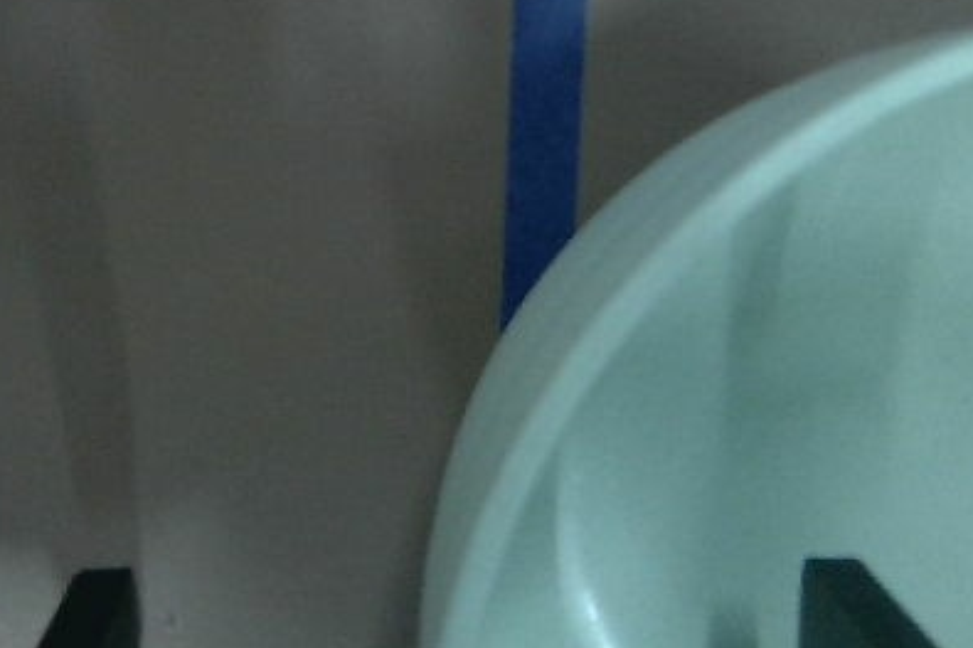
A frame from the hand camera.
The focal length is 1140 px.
gripper cam: up or down to line up with the green bowl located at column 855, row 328?

up

How far across, left or right, is the green bowl from the jaws in inches?

2.1 inches right

